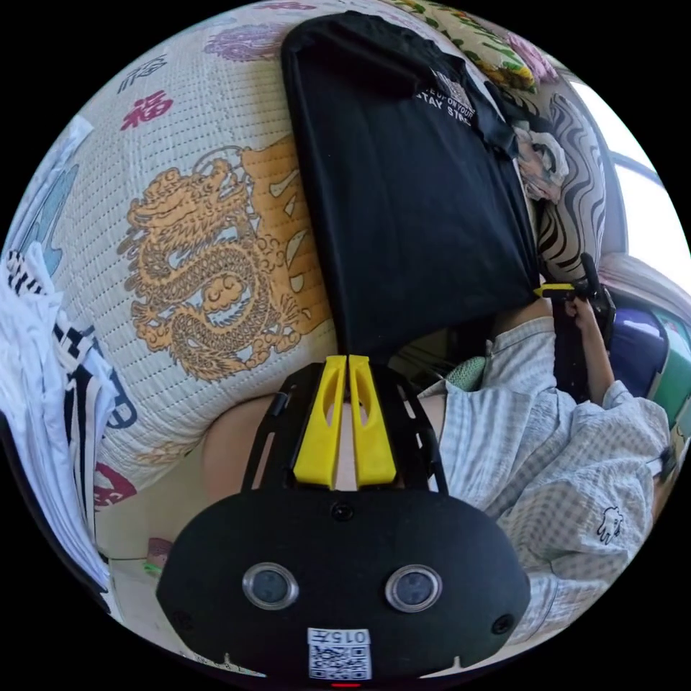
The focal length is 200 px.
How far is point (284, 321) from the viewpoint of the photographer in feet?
0.530

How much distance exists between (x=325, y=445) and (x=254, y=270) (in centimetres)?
13.2

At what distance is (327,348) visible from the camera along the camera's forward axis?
7.81 inches

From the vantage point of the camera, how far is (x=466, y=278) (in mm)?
272

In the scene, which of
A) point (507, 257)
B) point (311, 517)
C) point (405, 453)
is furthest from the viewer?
point (507, 257)

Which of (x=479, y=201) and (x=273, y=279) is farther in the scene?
(x=479, y=201)

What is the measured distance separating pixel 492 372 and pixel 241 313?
0.497m

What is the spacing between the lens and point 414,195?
0.177 m

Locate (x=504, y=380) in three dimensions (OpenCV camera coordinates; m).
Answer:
(0.346, 0.063, 0.368)

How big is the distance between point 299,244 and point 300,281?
3.0 cm

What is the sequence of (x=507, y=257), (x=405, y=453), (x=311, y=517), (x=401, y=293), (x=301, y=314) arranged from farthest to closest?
(x=507, y=257) > (x=401, y=293) > (x=301, y=314) > (x=405, y=453) > (x=311, y=517)

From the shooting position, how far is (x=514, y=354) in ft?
1.287

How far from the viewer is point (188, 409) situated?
5.38 inches

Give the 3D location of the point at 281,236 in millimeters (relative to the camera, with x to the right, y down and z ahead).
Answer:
(-53, -90, 137)

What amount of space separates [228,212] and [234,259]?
0.120 feet

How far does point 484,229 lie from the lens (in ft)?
0.835

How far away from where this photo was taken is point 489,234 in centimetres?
26.5

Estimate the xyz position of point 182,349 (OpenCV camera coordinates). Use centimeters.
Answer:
(-12.5, -0.2, 11.9)

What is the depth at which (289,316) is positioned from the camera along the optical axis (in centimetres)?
16.2

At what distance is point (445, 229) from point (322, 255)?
0.175 metres

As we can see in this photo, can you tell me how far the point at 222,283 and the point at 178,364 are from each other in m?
0.070

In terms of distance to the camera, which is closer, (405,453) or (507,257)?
(405,453)

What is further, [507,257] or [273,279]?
[507,257]
